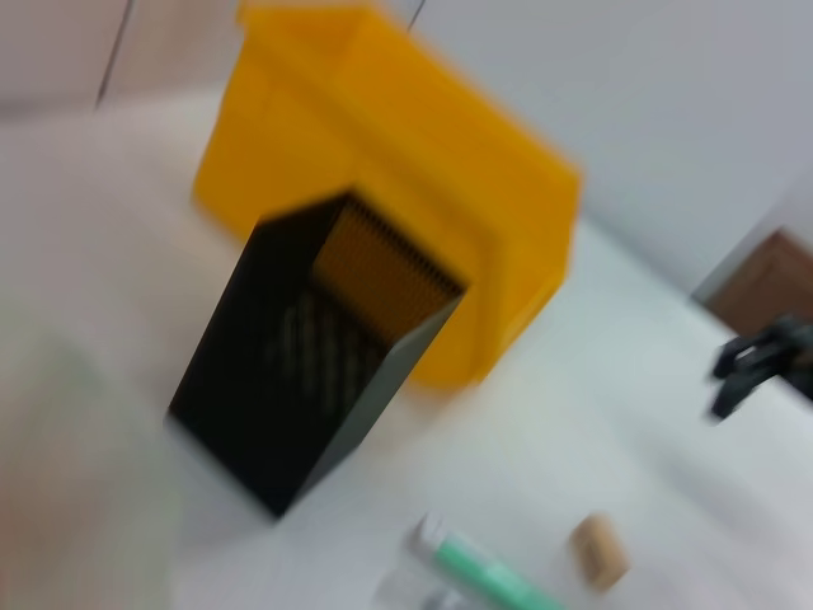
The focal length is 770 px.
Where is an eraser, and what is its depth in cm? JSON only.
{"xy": [597, 550], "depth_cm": 43.2}
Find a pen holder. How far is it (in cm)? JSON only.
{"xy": [311, 357], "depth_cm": 31.3}
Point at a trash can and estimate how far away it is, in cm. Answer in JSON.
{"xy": [382, 167], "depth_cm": 42.2}
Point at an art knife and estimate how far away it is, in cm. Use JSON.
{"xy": [489, 573], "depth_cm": 40.8}
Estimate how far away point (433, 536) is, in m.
0.41
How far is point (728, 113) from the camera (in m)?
0.76
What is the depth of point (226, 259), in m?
0.50
